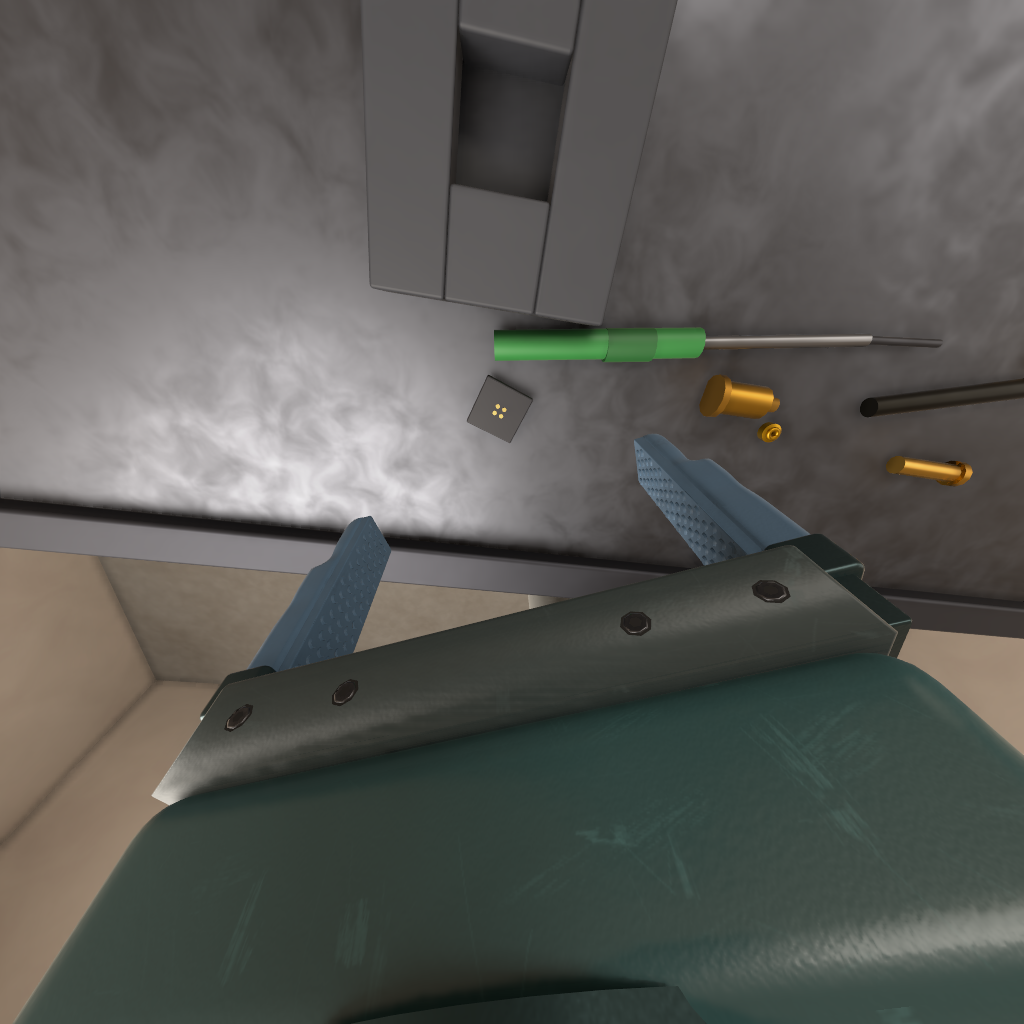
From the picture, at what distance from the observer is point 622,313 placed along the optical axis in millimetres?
466

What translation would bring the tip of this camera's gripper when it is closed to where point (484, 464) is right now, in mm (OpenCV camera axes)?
(-39, -67, 404)

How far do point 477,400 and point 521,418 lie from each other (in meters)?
0.066

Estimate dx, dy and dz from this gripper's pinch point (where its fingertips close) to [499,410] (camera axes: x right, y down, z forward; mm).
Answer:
(-14, -135, 353)

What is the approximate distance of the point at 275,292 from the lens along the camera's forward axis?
44.3cm

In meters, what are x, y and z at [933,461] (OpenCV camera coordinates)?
(0.650, -0.078, 0.560)

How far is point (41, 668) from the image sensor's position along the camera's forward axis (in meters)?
1.356

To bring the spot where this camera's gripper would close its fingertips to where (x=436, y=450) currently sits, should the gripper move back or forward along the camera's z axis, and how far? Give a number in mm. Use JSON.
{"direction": "forward", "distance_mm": 391}

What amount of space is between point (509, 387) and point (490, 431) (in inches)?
2.59

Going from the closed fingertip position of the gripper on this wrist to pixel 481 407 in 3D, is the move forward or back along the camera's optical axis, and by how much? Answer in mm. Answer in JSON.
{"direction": "forward", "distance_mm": 350}

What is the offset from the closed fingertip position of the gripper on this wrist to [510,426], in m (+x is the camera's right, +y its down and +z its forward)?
(0.001, -0.116, 0.364)

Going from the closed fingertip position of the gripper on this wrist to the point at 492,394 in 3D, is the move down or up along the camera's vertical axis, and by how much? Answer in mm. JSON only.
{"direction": "up", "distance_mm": 154}

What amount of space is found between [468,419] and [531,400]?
9.2 centimetres

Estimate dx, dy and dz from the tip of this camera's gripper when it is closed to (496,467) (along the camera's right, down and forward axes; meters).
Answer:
(-0.021, -0.063, 0.407)

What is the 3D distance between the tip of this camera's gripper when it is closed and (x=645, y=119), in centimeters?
41.9

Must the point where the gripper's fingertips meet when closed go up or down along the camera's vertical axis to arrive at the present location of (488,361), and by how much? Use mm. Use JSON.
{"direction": "up", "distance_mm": 196}

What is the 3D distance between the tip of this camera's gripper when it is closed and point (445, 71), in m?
0.415

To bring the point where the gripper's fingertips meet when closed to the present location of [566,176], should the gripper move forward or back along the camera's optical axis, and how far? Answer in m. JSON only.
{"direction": "forward", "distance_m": 0.199}

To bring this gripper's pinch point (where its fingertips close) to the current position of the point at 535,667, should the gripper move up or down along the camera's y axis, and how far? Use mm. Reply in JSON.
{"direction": "down", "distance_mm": 30}

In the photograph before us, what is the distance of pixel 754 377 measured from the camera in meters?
0.510
